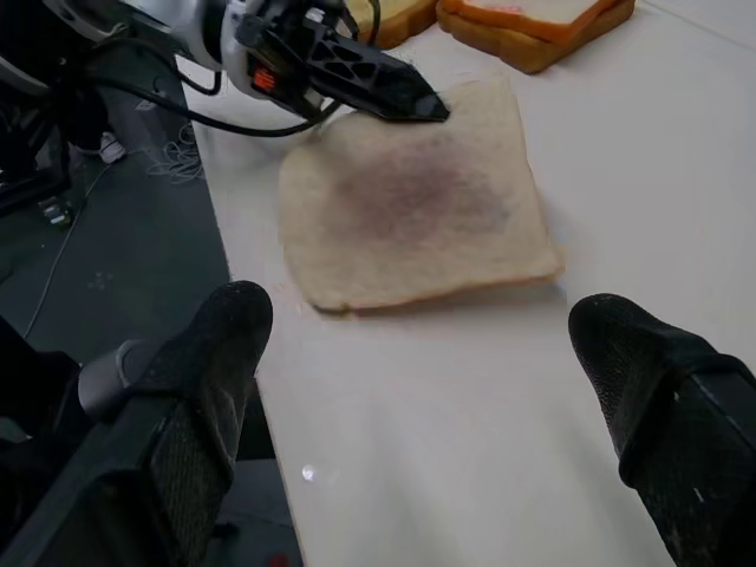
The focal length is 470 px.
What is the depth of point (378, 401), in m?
0.211
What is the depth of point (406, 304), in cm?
23.7
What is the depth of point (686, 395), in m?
0.066
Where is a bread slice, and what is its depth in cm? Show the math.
Location: (399, 213)
Edge pixels: (282, 241), (532, 175)
Size in the image = sqrt((532 - 282)**2 + (241 - 175)**2) = 259 px
Real size ~ 14.4 cm
Depth = focal length * real size / size in the image = 470 * 14.4 / 259 = 26.1 cm
